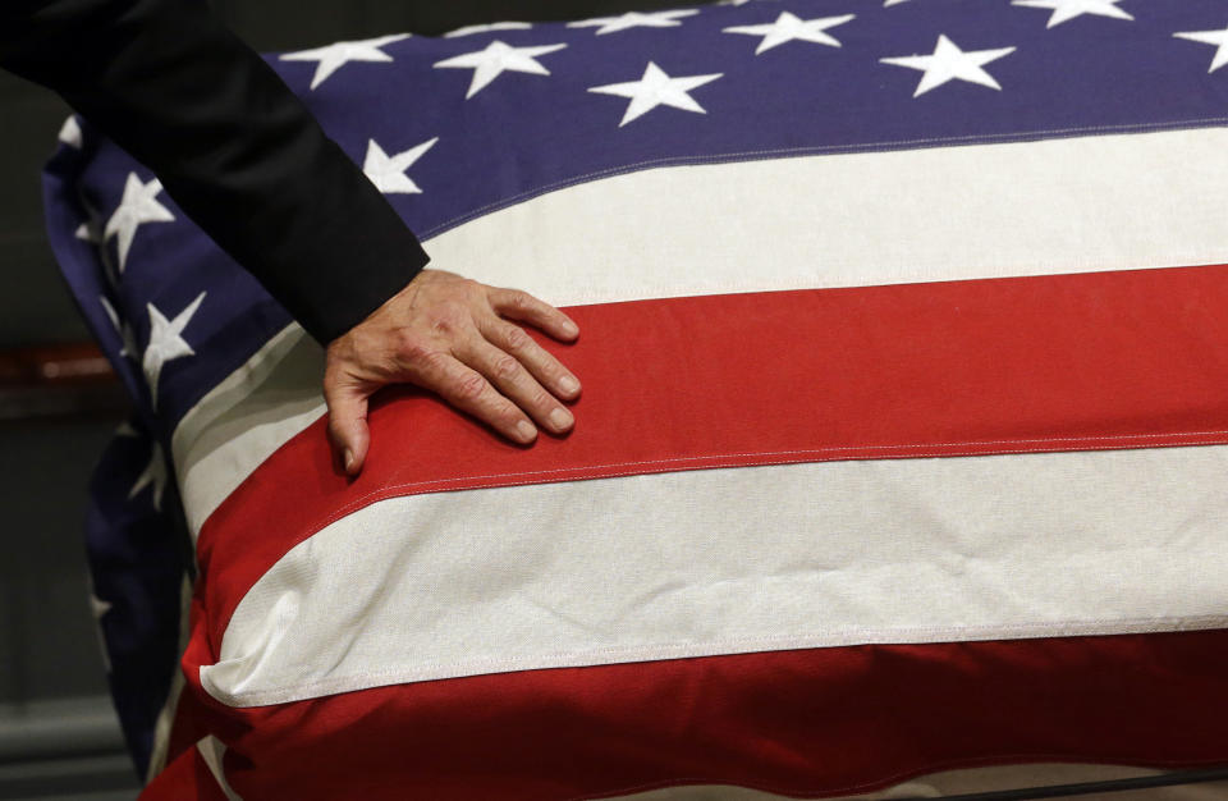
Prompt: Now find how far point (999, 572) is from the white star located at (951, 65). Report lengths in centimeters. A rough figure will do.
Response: ~36 centimeters.

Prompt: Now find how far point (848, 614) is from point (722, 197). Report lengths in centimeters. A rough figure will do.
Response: ~28 centimeters.

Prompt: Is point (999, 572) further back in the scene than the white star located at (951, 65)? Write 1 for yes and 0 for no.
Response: 0

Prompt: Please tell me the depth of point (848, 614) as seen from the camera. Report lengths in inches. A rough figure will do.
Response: ~36 inches.

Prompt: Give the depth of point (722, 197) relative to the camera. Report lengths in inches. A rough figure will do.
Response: ~41 inches.

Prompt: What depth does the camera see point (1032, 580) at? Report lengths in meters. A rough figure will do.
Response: ~0.92 meters.

